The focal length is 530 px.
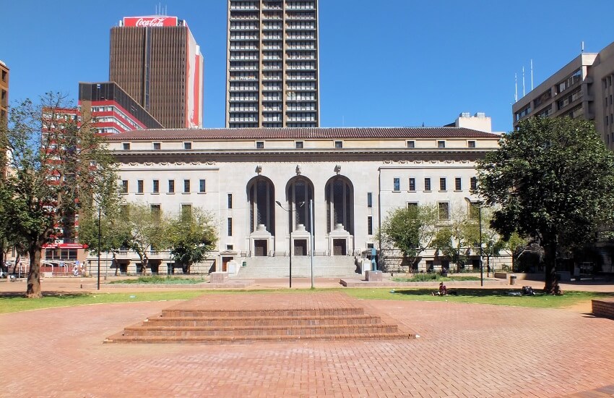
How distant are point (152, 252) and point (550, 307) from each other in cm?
5495

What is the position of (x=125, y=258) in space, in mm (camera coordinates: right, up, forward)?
(-23939, -7853, 69562)

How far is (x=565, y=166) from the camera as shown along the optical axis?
30078 mm

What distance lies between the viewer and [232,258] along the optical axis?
69.2 meters

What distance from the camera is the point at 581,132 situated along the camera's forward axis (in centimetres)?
3080

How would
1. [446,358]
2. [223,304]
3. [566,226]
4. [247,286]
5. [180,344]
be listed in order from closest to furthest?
[446,358] < [180,344] < [223,304] < [566,226] < [247,286]

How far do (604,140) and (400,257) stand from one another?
29.1 m

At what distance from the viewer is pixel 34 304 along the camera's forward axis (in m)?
27.0

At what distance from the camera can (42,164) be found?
99.6ft

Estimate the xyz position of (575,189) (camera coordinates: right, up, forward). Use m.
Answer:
(15.32, 0.56, 30.14)

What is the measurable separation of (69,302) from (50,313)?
5.81 metres

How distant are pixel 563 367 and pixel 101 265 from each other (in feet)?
218

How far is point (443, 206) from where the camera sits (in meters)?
71.8

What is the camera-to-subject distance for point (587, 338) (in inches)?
600

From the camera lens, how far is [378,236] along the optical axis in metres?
66.1

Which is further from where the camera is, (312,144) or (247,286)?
(312,144)

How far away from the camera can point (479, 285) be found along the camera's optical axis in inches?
1677

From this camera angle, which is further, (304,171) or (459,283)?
(304,171)

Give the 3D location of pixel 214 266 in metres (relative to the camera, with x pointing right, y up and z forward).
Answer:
(-12.15, -8.91, 69.62)

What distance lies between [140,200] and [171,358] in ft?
204

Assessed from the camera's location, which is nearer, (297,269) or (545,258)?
(545,258)

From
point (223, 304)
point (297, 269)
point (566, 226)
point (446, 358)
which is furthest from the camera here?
point (297, 269)

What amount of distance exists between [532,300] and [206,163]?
5434cm
